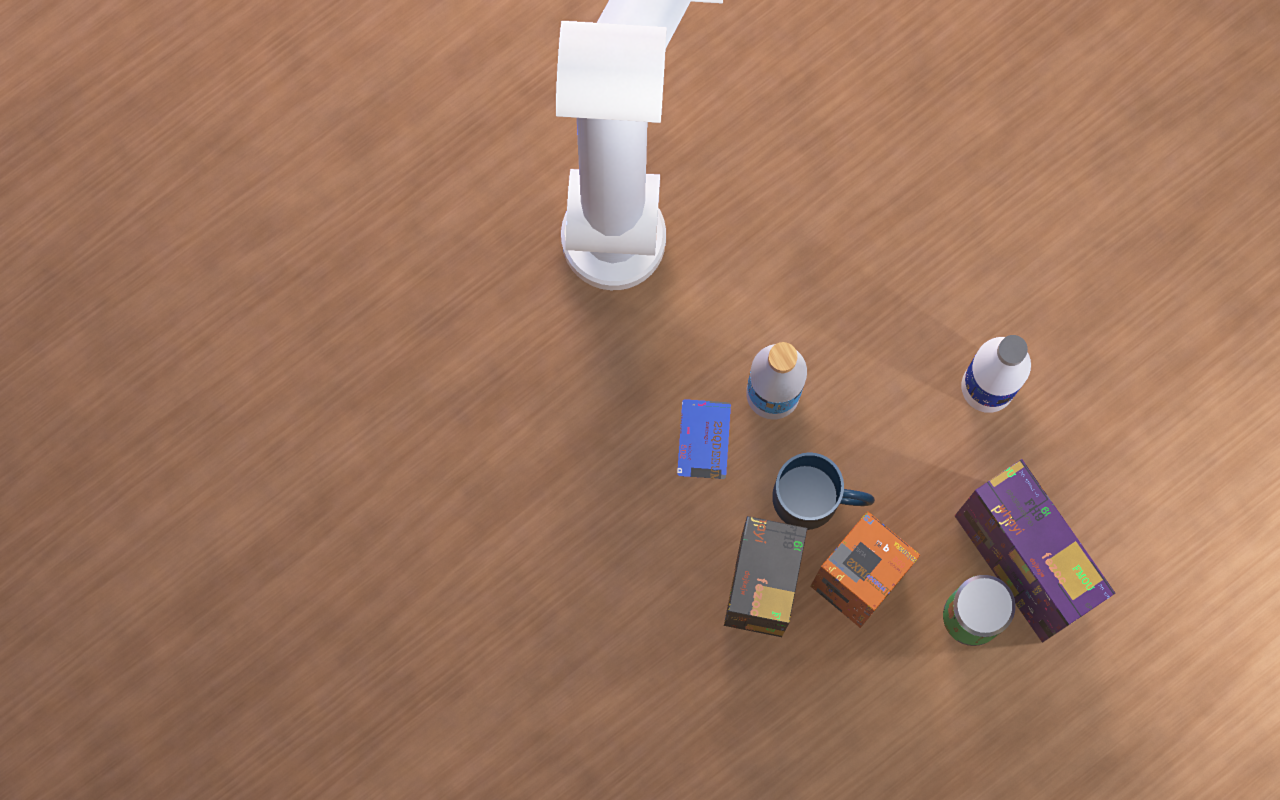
Work out how far the mug at (812, 491) is from the camera's viewpoint.
1) 3.47m 2) 1.79m
1) 3.47m
What's the range from the camera to the bottle at (996, 373)?
1) 9.47m 2) 3.33m 3) 15.98m 4) 5.61m
2) 3.33m
Using depth, how far is the can at (979, 610) from the mug at (812, 491)?
1) 0.51m 2) 1.05m 3) 0.25m 4) 0.12m
3) 0.25m
Find the depth of the card at (704, 439).
1) 1.60m 2) 3.49m 3) 0.74m 4) 7.59m
2) 3.49m
What's the z-distance of the can at (979, 610) from the camera?
1) 1.64m 2) 0.81m 3) 3.34m 4) 0.40m
3) 3.34m
